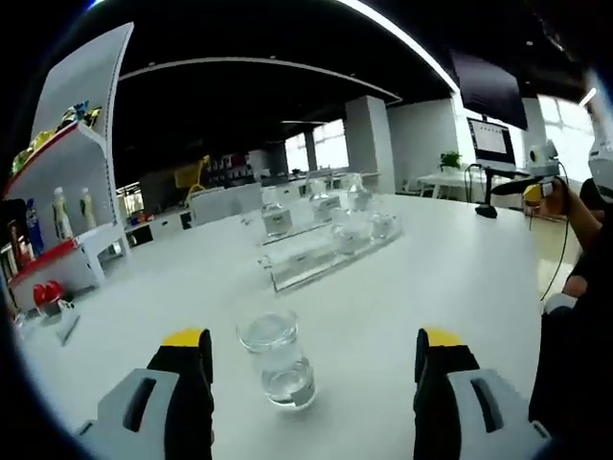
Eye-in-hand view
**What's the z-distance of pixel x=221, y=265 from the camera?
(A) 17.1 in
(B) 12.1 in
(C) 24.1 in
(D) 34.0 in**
A

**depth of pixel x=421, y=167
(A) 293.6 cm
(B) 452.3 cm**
B

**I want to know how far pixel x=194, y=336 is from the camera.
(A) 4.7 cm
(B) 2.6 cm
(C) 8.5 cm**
C

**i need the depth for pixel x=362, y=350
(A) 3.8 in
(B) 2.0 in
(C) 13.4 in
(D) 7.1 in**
D

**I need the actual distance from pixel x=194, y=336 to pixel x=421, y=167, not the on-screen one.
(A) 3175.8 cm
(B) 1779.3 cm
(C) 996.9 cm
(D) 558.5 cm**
D

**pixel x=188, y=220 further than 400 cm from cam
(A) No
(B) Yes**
A

